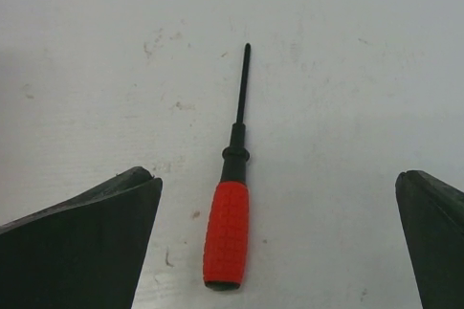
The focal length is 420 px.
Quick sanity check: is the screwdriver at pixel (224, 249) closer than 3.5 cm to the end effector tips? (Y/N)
N
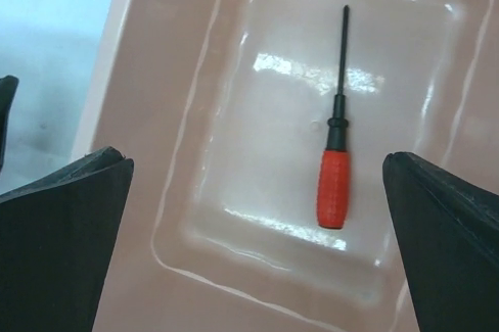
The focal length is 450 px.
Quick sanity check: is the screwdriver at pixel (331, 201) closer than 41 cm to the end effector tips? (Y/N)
Y
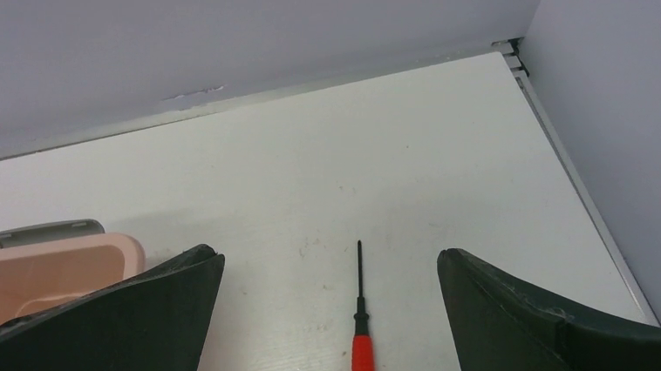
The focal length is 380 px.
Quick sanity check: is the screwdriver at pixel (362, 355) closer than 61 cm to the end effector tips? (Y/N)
Y
